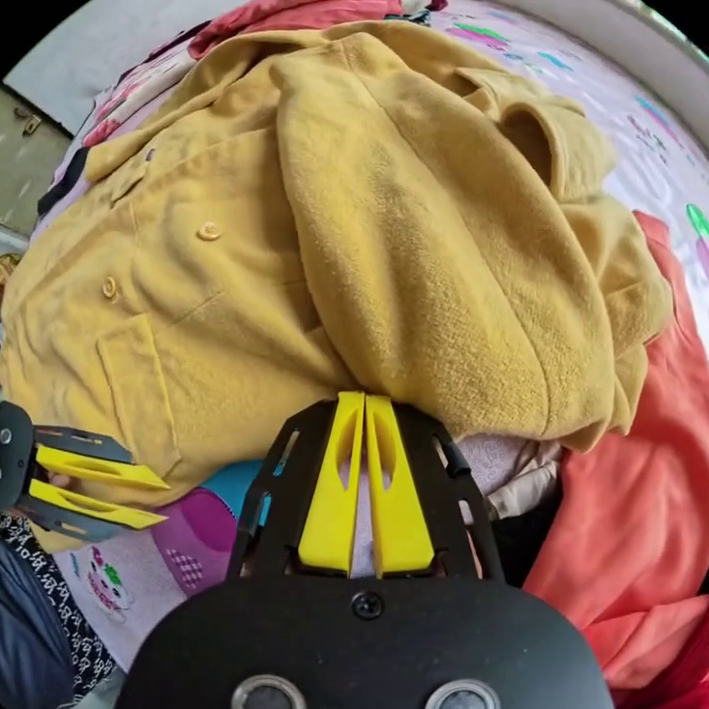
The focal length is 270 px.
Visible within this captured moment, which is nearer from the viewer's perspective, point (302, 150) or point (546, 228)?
point (546, 228)

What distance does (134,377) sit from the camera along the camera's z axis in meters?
0.20

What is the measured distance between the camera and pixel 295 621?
0.03 metres

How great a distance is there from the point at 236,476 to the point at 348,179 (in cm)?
26.4

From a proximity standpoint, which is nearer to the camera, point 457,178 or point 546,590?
point 546,590

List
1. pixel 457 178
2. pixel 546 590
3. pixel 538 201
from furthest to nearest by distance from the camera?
1. pixel 457 178
2. pixel 538 201
3. pixel 546 590

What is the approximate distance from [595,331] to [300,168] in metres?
0.23

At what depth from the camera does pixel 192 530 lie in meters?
0.21

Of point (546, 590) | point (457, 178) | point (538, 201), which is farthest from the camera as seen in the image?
point (457, 178)

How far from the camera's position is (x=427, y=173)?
0.19 metres

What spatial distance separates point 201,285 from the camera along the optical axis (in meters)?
0.20

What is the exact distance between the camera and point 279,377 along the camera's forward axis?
0.20 meters

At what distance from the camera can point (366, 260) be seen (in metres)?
0.17

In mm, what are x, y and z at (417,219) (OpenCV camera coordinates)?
(40, -88, 163)

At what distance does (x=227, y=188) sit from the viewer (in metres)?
0.24

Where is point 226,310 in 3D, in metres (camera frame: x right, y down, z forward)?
(-0.099, -0.036, 0.199)

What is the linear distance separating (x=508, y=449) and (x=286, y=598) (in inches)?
8.30

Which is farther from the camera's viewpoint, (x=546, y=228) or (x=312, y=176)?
(x=312, y=176)

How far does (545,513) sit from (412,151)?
317 millimetres

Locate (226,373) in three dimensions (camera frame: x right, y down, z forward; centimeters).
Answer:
(-10.0, 1.3, 19.9)

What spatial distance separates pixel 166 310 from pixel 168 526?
0.739 feet

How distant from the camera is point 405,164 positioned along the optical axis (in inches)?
7.46

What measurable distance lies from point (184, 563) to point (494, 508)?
32.2 centimetres
